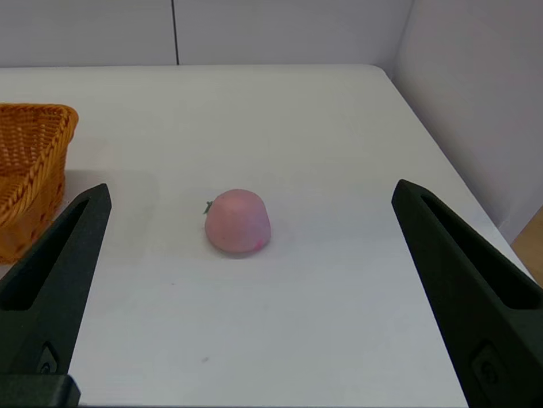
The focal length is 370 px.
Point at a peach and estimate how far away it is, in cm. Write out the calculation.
Pixel: (237, 222)
Endpoints: (205, 221), (269, 221)
Apparent size = 269 - 205 = 64 px
Actual size ≈ 5.4 cm
Depth = focal length · actual size / apparent size = 370 · 5.4 / 64 = 31.2 cm
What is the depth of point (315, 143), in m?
0.459
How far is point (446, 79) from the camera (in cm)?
49.8
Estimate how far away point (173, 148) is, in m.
0.457
